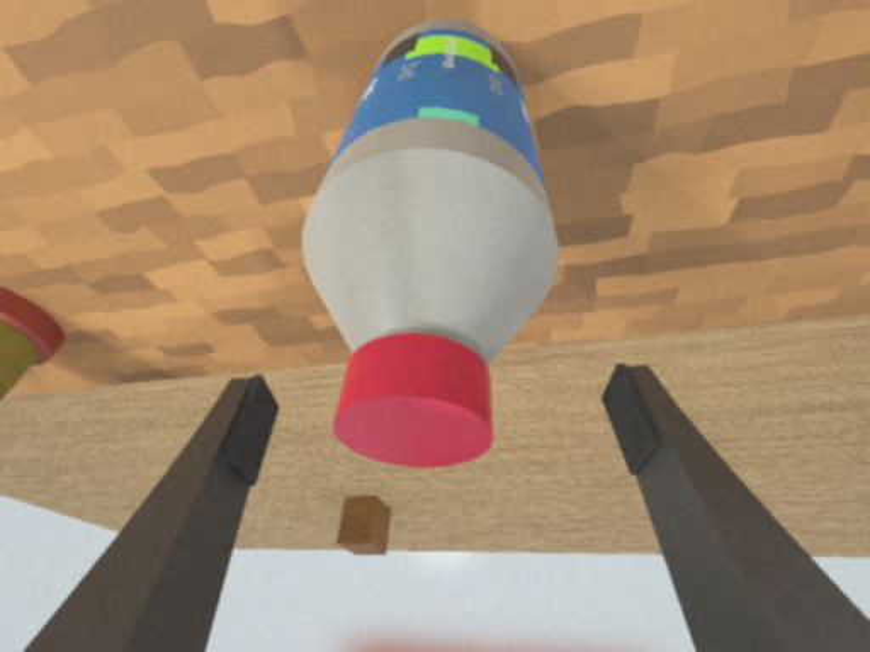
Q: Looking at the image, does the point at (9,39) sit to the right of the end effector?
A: No
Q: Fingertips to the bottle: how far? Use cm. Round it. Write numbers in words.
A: Four centimetres
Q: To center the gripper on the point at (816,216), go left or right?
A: Right
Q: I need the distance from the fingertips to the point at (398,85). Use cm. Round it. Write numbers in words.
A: Eight centimetres
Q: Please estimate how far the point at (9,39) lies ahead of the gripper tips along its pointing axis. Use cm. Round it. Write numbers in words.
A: Fourteen centimetres
